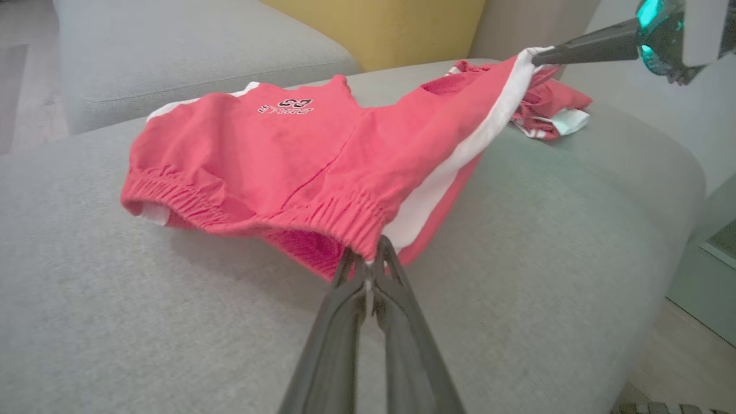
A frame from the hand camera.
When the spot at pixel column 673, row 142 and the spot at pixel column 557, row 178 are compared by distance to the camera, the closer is the spot at pixel column 557, row 178.
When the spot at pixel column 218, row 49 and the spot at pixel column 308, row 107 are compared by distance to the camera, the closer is the spot at pixel column 308, row 107.
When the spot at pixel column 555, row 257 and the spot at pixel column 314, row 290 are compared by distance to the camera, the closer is the spot at pixel column 314, row 290.
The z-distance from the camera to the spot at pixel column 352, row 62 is 66.1 cm.
